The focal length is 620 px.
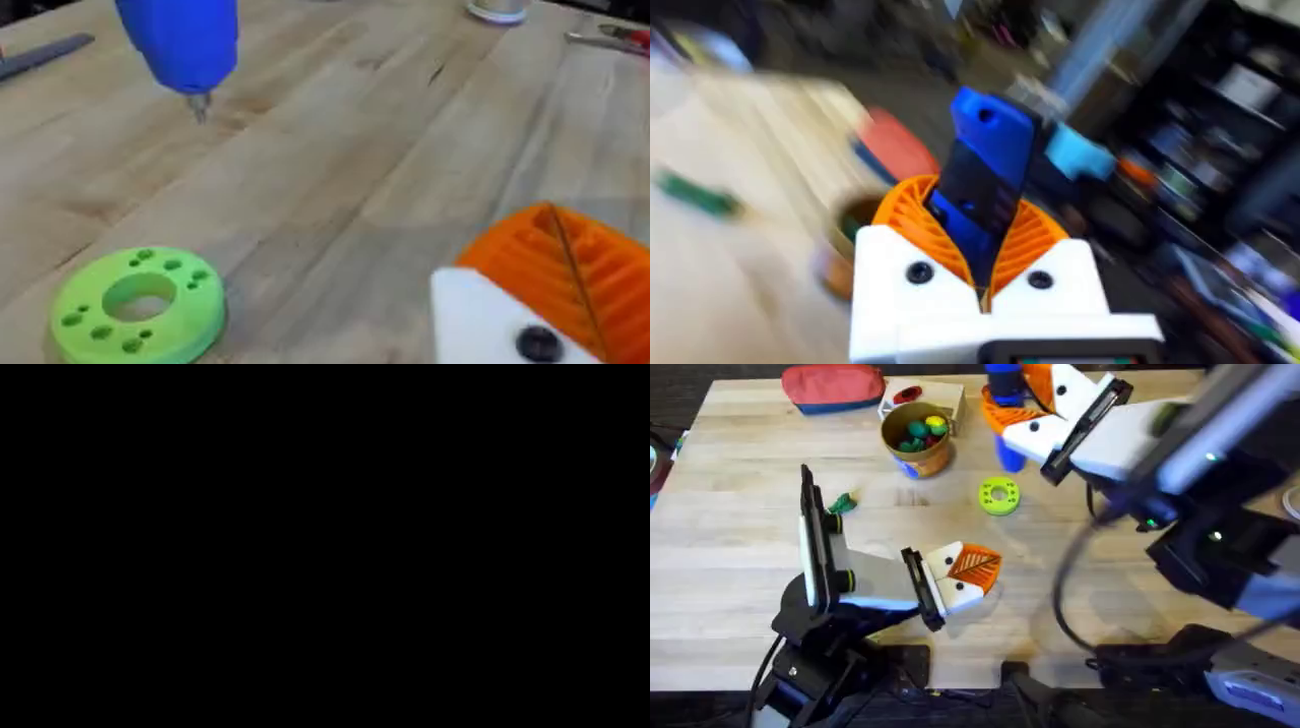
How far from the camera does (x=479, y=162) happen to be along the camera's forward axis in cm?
52.2

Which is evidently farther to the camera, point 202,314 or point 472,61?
point 472,61

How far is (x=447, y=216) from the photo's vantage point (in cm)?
45.7

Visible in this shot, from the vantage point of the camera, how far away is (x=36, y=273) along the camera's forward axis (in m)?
0.396

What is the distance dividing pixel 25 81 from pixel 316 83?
26.0 centimetres

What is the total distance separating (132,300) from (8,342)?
0.064m

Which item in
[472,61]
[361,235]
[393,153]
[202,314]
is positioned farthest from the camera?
[472,61]

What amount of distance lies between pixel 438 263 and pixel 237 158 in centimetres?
19.0

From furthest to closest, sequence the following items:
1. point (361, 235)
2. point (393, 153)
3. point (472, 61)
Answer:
point (472, 61) > point (393, 153) > point (361, 235)

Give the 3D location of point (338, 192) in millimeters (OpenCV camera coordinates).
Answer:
(11, 8, 478)

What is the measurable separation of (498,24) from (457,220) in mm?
437

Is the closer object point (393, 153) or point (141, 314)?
point (141, 314)

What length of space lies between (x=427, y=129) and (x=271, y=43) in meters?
0.229

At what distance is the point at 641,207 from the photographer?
0.479 m

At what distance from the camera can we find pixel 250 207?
45.7 centimetres

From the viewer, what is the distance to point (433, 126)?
569 millimetres

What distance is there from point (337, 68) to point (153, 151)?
228 millimetres

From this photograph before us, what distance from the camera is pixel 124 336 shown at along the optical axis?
1.098 feet

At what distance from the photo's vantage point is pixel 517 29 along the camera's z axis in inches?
30.92

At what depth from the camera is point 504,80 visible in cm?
65.9

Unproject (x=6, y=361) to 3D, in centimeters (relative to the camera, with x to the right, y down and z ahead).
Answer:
(-16.4, 9.4, 34.3)

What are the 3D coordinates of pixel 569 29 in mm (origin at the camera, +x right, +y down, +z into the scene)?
(328, -205, 799)

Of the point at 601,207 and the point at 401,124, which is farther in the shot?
the point at 401,124
